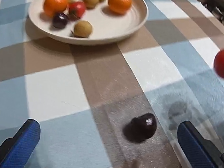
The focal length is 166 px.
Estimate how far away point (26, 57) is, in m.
0.229
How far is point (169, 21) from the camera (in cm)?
32.4
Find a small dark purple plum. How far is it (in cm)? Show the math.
Pixel: (140, 128)
Edge pixels: (134, 130), (156, 122)
Span in pixels = √((156 − 134)² + (130 − 122)²) = 23 px
Real span ≈ 2.5 cm
Depth = focal length × real span / span in pixels = 166 × 2.5 / 23 = 18.0 cm
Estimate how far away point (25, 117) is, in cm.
17.5
